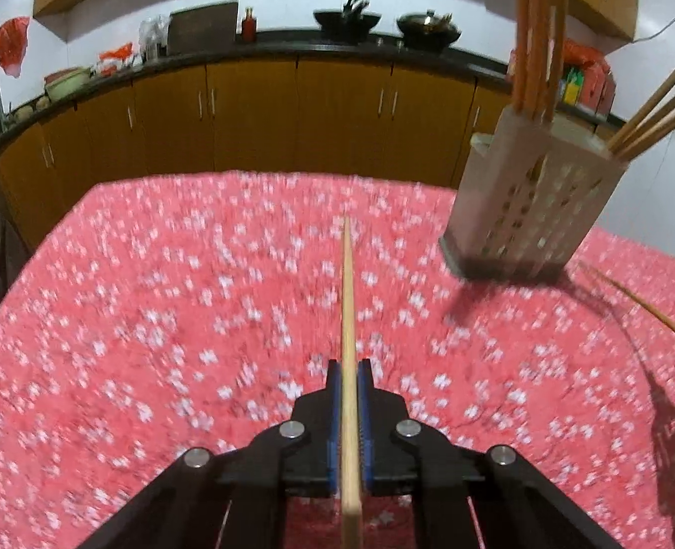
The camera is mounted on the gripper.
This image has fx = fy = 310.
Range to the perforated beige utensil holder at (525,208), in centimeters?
Roughly 19.3cm from the viewpoint.
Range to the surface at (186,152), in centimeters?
Roughly 121.7cm from the viewpoint.
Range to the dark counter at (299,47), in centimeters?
Roughly 95.4cm from the viewpoint.
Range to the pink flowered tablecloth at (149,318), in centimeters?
Roughly 18.9cm from the viewpoint.
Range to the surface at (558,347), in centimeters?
Roughly 19.3cm from the viewpoint.
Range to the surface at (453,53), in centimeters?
Roughly 134.9cm from the viewpoint.
